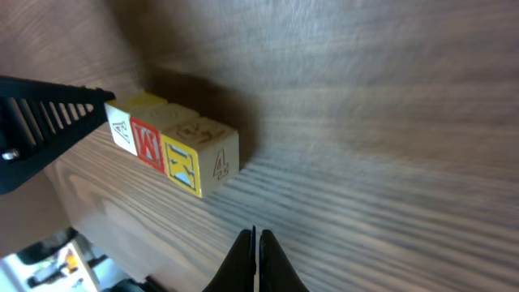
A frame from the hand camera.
Input: Please report the distance between the lens and the yellow-faced cube @ x=200, y=147.
[A] 5 inches
[B] 10 inches
[C] 19 inches
[D] 37 inches
Output: [A]
